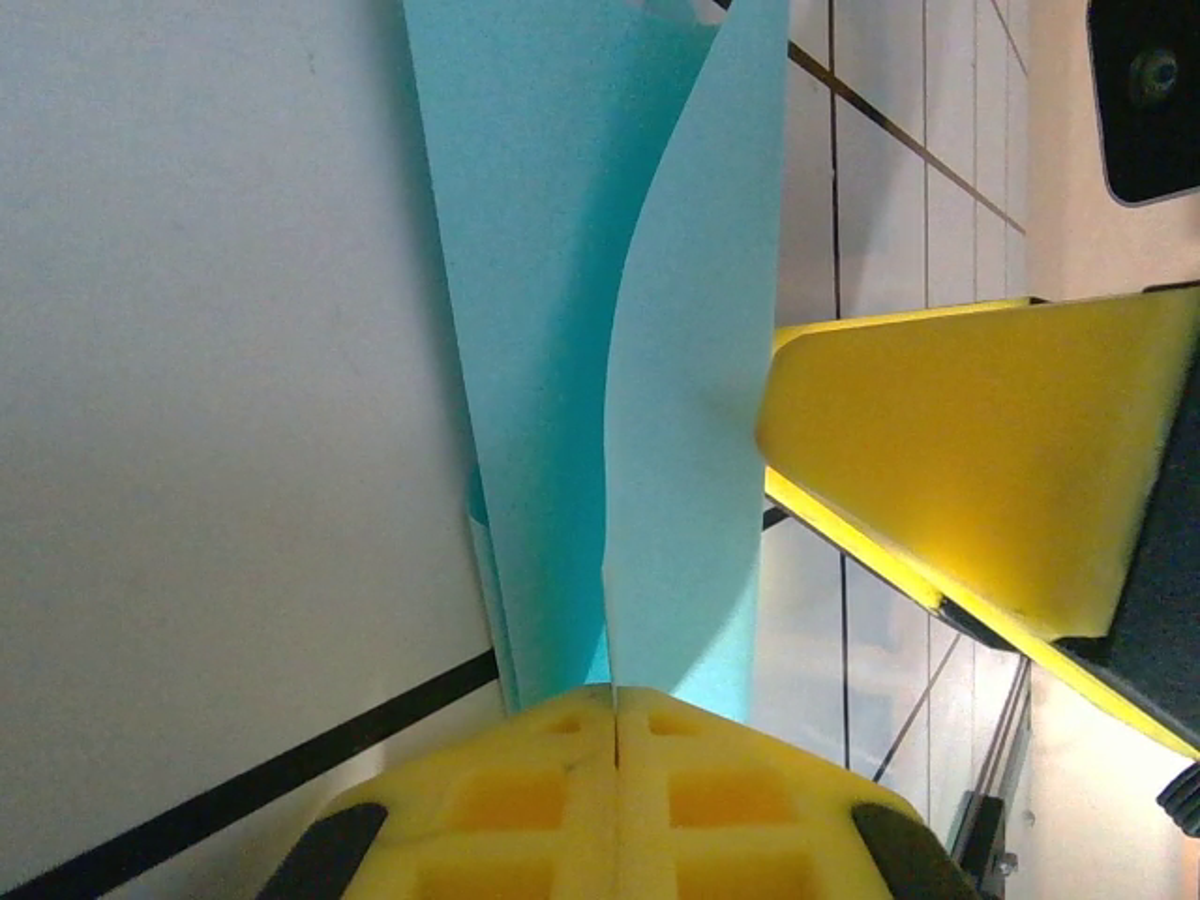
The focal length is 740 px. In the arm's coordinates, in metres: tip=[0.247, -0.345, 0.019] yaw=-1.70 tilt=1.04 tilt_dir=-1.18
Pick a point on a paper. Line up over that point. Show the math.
Paper: at (554, 282)
Where the gripper would land: (545, 708)
Gap right in the image ≈ -0.001 m
Gap up in the image ≈ 0.056 m
Image right, in the arm's axes = (cos(yaw), sin(yaw)) = (cos(-1.70), sin(-1.70)) = (-0.129, -0.992)
Image up, in the arm's axes = (-sin(yaw), cos(yaw)) = (0.992, -0.129)
Move = gap right · image right + gap up · image up = -0.001 · (-0.129, -0.992) + 0.056 · (0.992, -0.129) = (0.056, -0.006) m
New position = tip + move = (0.247, -0.345) + (0.056, -0.006) = (0.303, -0.351) m
Distance to move = √(0.056² + (-0.006)²) = 0.056 m
Already lined up (within 0.02 m)? 0.056 ≥ 0.02, so no
